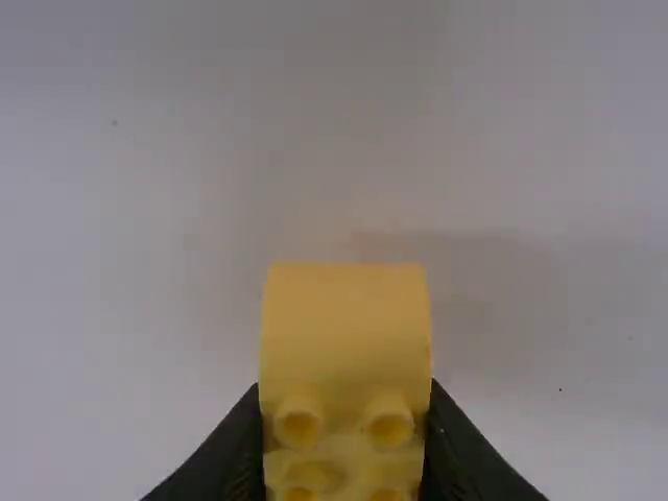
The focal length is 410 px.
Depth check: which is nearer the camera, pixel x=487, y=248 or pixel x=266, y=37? pixel x=266, y=37
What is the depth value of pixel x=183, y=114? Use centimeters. About 8.9 cm from the camera.
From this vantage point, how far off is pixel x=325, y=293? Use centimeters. Its depth is about 7.8 cm.
